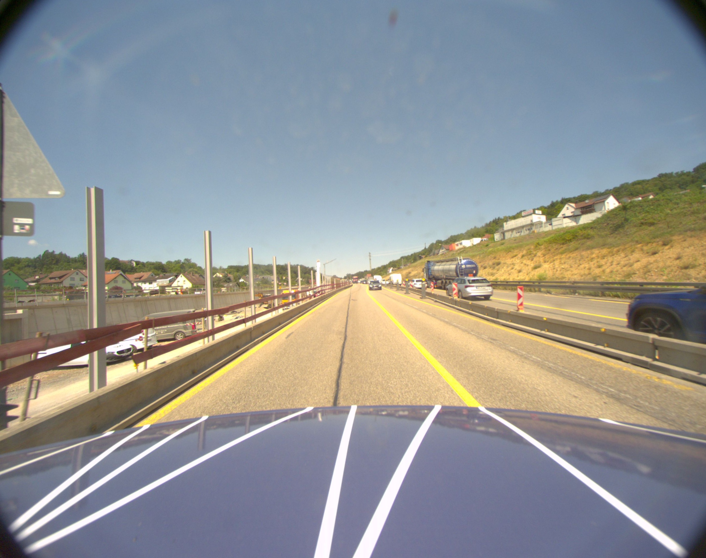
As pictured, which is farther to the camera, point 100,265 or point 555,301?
point 555,301

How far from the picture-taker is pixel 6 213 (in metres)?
2.25

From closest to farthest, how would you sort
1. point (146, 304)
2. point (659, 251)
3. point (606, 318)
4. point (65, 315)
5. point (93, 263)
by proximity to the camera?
point (93, 263) < point (606, 318) < point (659, 251) < point (65, 315) < point (146, 304)

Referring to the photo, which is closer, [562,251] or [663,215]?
[663,215]

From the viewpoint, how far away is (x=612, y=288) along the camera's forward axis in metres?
12.6

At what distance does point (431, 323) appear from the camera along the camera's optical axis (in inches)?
355

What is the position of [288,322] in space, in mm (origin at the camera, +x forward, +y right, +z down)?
(9554, -2531, 1571)

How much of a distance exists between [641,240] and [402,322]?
22977mm

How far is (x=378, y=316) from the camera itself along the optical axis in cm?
1102

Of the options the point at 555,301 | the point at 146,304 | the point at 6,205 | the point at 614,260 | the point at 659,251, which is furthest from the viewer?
the point at 146,304

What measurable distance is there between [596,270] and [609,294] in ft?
29.4

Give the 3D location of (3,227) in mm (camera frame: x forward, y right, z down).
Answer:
(2264, -3202, -491)

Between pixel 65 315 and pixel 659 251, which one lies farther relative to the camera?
pixel 65 315

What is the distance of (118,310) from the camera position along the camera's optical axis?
96.7 ft

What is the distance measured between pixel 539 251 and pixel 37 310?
53517mm

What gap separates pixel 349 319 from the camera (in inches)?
419

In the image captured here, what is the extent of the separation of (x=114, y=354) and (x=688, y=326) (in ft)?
30.0

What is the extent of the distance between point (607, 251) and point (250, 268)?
94.3 ft

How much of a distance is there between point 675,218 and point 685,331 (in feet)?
79.3

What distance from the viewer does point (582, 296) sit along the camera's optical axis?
14.7 metres

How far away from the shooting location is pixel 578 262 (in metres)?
23.0

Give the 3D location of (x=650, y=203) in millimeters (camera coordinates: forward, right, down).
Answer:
(23492, 28077, -7367)

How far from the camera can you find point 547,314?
9.61 meters
